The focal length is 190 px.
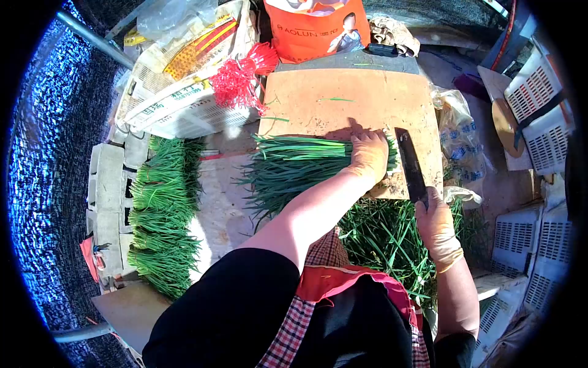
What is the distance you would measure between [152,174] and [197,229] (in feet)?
1.308

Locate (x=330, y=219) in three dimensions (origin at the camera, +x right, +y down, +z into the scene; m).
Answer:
(0.054, 0.062, 0.276)

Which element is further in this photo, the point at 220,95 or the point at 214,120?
the point at 214,120

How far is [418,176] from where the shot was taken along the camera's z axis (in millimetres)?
308

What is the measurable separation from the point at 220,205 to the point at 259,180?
457mm

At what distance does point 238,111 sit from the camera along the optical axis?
72.5cm

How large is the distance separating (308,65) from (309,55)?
0.187 feet

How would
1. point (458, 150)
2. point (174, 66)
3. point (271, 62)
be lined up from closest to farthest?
point (271, 62) < point (458, 150) < point (174, 66)

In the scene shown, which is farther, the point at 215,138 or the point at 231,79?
the point at 215,138

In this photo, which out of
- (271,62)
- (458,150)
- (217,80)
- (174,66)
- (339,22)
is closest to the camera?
(339,22)

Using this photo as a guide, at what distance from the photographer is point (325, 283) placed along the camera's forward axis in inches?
8.33

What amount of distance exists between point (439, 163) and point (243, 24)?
725 millimetres

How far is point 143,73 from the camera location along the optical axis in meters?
0.623

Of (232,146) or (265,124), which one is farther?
(232,146)

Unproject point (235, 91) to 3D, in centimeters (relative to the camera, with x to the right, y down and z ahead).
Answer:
(-15.4, -23.0, 44.2)

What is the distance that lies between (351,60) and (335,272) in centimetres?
64.4

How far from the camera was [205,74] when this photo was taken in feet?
1.392

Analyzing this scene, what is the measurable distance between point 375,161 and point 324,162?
0.111 meters

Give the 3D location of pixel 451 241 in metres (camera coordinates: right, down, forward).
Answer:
(0.251, 0.099, 0.209)

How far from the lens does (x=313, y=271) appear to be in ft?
0.776

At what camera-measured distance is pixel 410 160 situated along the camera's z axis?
12.82 inches

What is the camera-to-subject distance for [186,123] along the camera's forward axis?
0.734 m

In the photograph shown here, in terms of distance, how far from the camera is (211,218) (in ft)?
2.728
